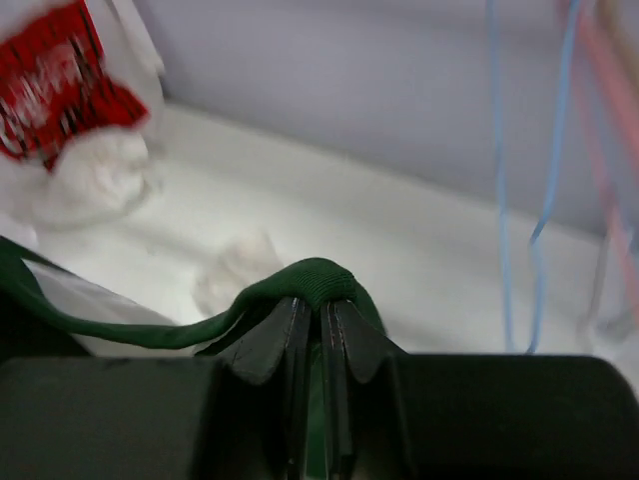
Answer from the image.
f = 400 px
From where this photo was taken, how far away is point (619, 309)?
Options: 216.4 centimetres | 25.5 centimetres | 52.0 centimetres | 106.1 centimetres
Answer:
52.0 centimetres
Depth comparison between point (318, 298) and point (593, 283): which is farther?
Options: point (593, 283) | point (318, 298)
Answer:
point (593, 283)
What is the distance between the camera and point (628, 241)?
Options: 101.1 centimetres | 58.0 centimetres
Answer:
58.0 centimetres
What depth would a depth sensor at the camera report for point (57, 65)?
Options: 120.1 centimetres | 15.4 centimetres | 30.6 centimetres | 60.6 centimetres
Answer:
60.6 centimetres
